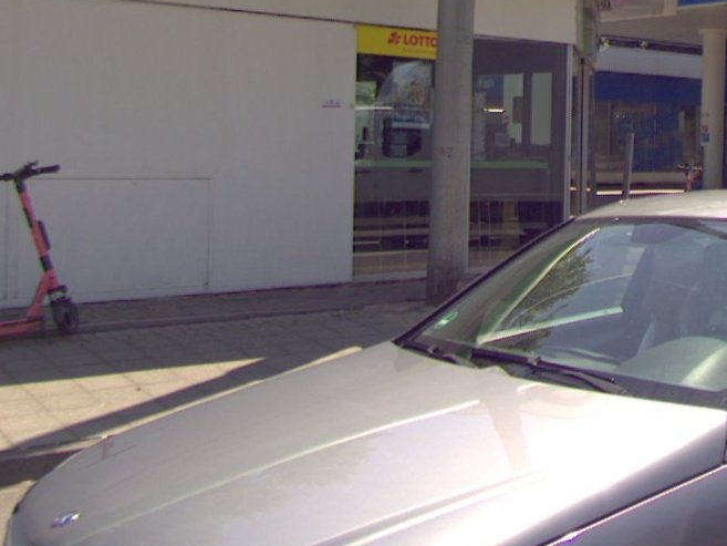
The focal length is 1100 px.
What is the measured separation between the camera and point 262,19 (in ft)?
32.8

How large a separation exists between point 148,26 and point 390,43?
232cm

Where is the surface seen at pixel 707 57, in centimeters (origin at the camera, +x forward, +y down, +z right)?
(2978, -585, 974)

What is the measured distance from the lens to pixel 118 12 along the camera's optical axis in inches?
369

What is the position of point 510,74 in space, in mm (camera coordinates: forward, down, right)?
(17038, -2988, 2312)

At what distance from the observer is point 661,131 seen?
36.2m

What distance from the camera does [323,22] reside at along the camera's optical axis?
1028 cm

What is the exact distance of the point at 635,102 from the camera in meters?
35.6

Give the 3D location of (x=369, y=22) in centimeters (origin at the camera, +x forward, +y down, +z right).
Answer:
(1056, -231, 7)

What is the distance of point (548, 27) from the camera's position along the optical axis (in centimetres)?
1150

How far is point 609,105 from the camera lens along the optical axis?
114ft

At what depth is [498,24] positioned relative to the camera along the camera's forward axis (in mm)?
11178

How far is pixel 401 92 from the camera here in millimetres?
10806
